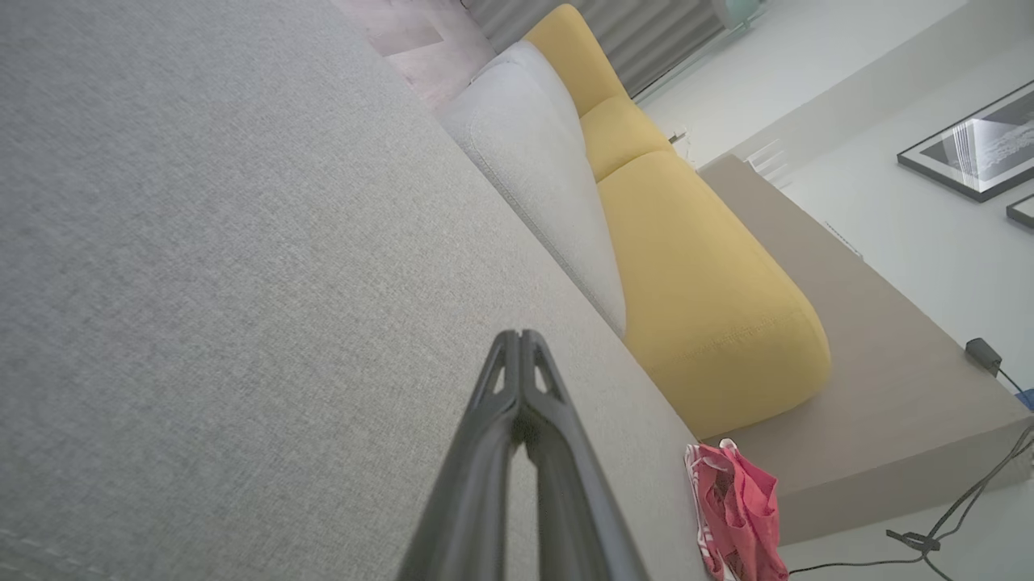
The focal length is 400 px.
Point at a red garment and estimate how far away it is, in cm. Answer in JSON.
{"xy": [733, 486], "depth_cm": 45.7}
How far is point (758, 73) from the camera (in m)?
2.14
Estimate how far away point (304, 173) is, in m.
0.23
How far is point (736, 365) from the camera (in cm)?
79.3
